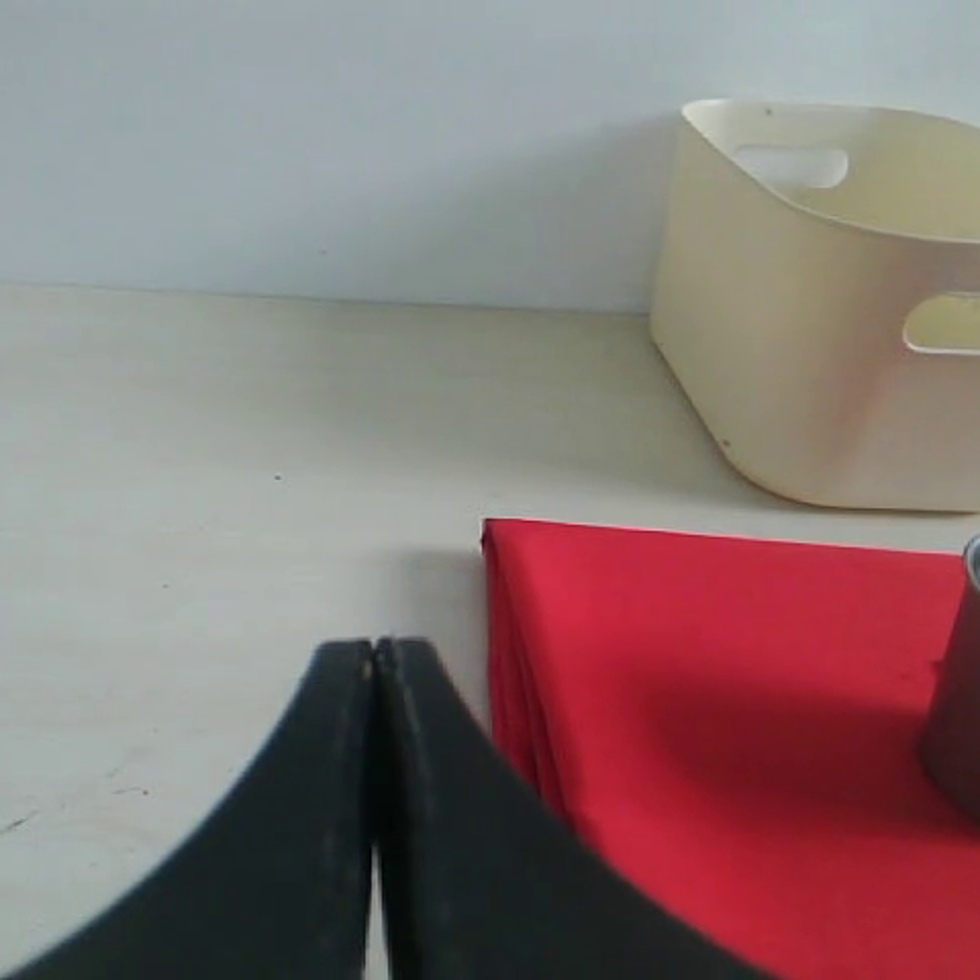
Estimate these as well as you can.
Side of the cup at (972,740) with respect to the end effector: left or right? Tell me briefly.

Right, judging by the image.

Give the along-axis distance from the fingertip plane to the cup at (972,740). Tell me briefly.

Roughly 15.2cm.

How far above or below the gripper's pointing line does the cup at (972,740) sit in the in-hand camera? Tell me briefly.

Move 11.7cm down.

